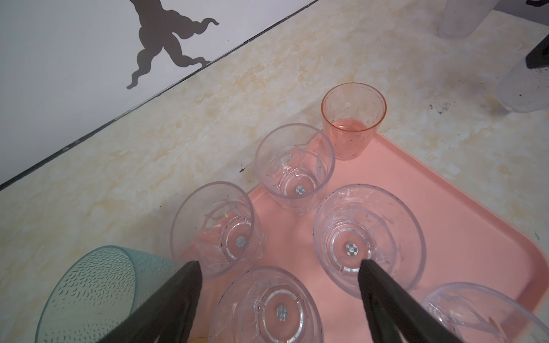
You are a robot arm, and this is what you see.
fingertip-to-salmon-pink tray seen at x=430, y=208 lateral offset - Right by 18.9 centimetres.
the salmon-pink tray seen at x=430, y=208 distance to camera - 23.4 centimetres.
